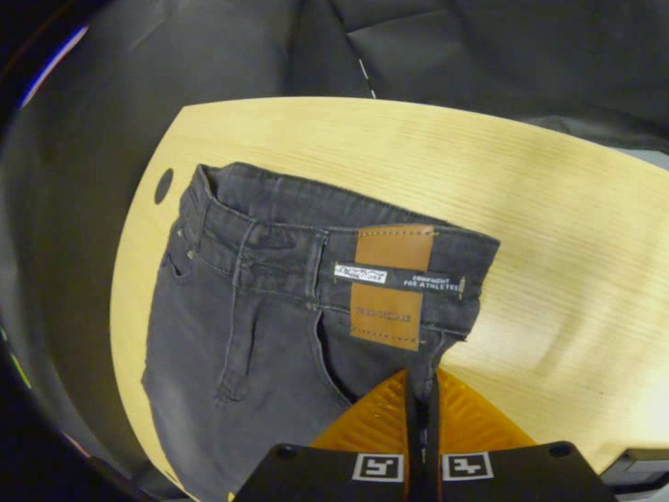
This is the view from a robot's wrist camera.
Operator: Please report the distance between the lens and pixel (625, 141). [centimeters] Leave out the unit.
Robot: 54.8
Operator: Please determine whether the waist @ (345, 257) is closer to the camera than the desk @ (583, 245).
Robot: no
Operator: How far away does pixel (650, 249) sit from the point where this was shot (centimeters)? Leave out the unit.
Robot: 8.5
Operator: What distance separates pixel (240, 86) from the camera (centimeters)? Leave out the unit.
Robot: 47.9
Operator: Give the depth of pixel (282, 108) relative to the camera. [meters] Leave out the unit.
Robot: 0.252
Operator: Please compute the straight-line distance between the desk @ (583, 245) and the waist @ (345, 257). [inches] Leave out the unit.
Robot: 5.1
